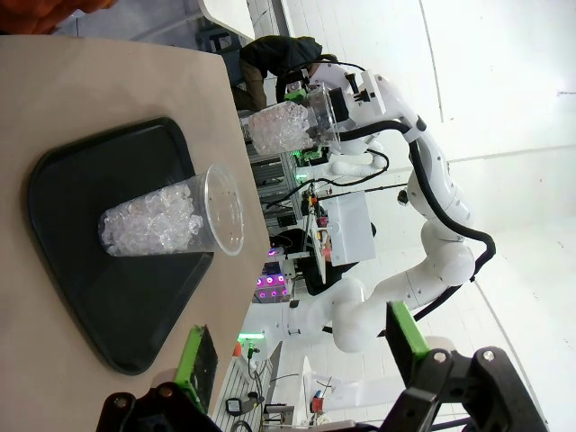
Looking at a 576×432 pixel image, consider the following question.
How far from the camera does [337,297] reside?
93.2cm

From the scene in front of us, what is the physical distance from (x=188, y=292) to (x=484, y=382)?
45.9 cm

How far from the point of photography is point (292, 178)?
2.438 meters

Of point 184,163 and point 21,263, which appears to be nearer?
point 21,263

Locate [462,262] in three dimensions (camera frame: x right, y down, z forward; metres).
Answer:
(0.399, 0.067, 0.704)

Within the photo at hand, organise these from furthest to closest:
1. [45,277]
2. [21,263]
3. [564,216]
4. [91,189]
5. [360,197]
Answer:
[564,216], [360,197], [91,189], [45,277], [21,263]

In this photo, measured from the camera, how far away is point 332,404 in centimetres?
106.8

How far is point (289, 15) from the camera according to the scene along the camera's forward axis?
3317 millimetres

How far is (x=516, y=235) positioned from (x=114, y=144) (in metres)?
4.938

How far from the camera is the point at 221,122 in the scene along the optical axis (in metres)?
0.740

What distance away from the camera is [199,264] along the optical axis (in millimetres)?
542

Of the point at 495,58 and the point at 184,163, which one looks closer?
the point at 184,163

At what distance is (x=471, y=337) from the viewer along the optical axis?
110.90 inches

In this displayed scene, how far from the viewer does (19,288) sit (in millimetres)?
204

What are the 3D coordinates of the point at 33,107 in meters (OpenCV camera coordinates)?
(-0.253, -0.123, 0.224)

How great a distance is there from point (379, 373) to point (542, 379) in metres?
1.551

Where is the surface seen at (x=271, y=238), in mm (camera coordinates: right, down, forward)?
(-235, 39, 3199)

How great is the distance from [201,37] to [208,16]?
2.519 meters

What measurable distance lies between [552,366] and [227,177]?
10.488 feet

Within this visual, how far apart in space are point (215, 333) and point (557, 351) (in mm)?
3182

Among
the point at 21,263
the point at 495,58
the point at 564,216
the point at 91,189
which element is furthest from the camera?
the point at 564,216

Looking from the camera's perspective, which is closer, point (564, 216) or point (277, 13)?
point (277, 13)

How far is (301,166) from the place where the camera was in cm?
267.1
